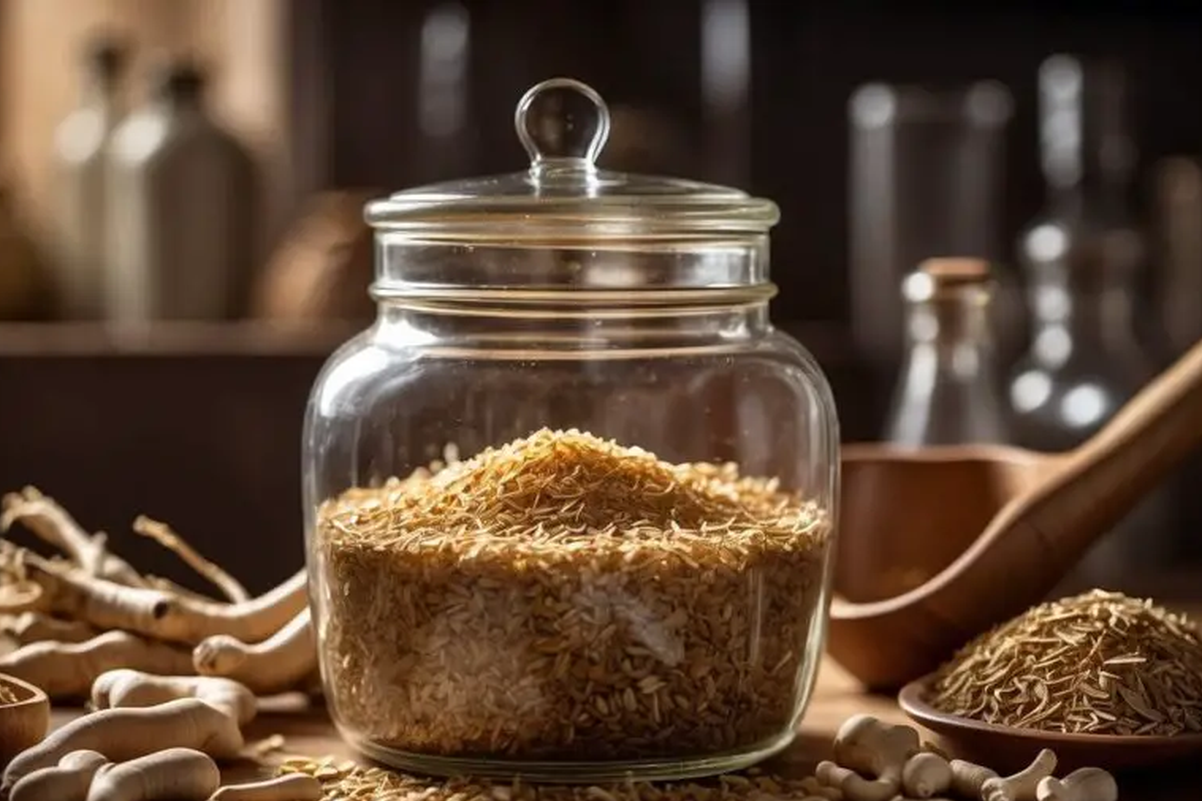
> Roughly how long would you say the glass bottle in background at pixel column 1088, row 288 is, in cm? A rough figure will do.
25 centimetres.
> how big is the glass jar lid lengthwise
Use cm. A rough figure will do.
12 centimetres.
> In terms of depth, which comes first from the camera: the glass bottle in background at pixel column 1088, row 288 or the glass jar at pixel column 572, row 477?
The glass jar.
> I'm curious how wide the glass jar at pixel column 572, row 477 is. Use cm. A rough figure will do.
16 centimetres.
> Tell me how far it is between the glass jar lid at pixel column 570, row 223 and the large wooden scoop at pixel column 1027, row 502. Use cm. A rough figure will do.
21 centimetres.
